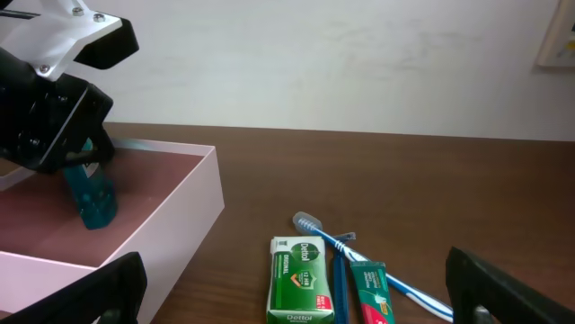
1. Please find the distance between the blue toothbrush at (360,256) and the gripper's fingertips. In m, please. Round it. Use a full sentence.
The separation between the fingertips and the blue toothbrush at (360,256) measures 0.23 meters.
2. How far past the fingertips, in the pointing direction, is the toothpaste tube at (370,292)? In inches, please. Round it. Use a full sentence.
In the pointing direction, the distance still to close between the jaws and the toothpaste tube at (370,292) is 4 inches.
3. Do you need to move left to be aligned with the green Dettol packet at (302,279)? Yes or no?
No
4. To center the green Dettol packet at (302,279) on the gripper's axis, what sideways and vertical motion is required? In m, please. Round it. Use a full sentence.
The in-plane displacement from the gripper axis to the green Dettol packet at (302,279) amounts to 0.01 meters right and 0.13 meters down.
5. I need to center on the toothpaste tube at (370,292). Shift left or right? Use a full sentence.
With the gripper as reference, the toothpaste tube at (370,292) sits to the right.
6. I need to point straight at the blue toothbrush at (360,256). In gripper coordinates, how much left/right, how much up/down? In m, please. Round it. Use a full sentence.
The alignment correction needed for the blue toothbrush at (360,256) in the gripper frame is 0.08 meters right and 0.14 meters down.
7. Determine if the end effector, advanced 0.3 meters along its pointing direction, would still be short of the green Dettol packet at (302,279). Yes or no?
No
